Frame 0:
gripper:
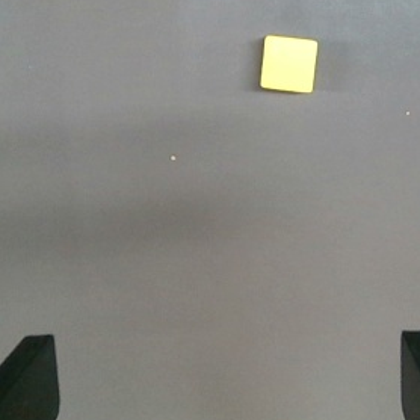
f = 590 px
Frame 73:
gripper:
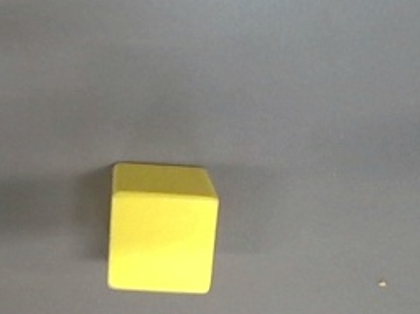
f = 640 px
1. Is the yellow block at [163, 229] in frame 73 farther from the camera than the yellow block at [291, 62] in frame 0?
no
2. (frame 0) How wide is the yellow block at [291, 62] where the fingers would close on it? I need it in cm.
5.3
